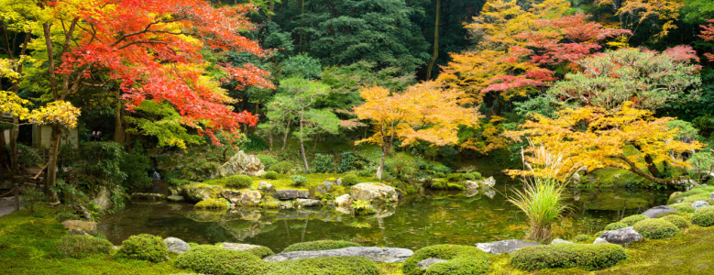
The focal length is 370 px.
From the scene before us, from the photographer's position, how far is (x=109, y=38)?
644cm

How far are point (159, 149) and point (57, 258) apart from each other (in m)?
13.4

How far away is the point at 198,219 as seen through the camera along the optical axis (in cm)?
940

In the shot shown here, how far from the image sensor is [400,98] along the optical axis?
12609mm

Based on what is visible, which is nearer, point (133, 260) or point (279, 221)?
point (133, 260)

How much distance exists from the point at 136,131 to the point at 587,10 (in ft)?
66.7

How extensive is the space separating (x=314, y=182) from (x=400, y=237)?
571 cm

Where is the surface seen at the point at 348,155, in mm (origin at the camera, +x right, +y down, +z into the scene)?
(-358, 775, 16109)

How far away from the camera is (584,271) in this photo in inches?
140

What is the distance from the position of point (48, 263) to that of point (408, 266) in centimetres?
388

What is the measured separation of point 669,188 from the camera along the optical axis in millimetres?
13164

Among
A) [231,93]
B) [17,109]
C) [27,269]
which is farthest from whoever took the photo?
[231,93]

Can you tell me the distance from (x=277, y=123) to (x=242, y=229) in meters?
7.26

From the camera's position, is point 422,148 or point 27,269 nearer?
point 27,269

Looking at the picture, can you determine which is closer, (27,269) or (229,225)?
(27,269)

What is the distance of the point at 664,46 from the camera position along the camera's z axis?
16562 millimetres

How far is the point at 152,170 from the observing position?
14.6 meters

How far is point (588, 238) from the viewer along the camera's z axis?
18.9 ft

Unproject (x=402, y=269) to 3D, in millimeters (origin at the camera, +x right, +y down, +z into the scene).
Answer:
(527, 1513, 4273)

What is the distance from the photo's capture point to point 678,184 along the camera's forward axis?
12805 millimetres

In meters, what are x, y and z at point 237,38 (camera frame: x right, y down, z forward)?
(-1.98, -1.65, 6.17)

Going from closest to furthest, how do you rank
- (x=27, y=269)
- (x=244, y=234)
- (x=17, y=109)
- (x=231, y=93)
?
(x=27, y=269) → (x=17, y=109) → (x=244, y=234) → (x=231, y=93)

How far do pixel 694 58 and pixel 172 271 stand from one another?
18501 mm
